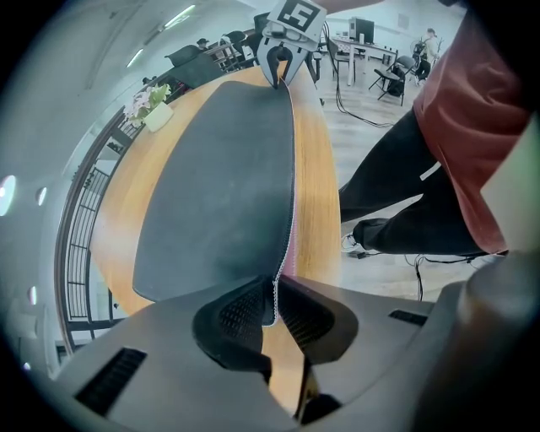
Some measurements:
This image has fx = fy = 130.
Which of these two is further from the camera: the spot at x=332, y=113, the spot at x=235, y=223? spot at x=332, y=113
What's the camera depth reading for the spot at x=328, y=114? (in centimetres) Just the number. 125.8
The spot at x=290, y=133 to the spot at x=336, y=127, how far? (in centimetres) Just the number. 146.9
